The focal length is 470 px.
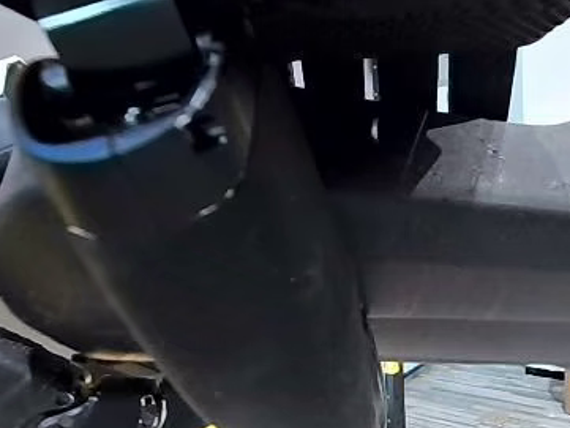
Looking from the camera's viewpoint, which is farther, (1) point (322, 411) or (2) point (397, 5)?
(1) point (322, 411)

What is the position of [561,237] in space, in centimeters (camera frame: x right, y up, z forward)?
(4.7, -0.4, 7.5)

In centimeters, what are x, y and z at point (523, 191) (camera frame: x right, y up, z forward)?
(4.0, 0.4, 7.6)

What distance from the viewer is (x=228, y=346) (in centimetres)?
7.2

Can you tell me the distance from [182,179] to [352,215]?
27mm

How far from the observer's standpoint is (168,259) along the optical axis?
0.06 metres

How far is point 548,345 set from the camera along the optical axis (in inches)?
3.60

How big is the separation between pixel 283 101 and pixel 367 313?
39 mm

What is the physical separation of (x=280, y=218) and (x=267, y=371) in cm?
2.6

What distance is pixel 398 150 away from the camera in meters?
0.08

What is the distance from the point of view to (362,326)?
7.8 cm

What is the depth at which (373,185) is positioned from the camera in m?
0.07

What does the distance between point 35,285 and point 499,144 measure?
93mm

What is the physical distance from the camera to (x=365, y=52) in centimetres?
6.5

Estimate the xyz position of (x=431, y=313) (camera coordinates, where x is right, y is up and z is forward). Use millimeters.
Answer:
(26, -18, 82)

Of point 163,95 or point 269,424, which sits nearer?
point 163,95

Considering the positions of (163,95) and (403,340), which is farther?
(403,340)

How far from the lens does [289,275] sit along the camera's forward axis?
6.6 cm

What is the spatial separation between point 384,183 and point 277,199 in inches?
0.80

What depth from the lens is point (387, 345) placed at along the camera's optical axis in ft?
0.30

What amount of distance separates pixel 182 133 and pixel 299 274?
0.02 meters
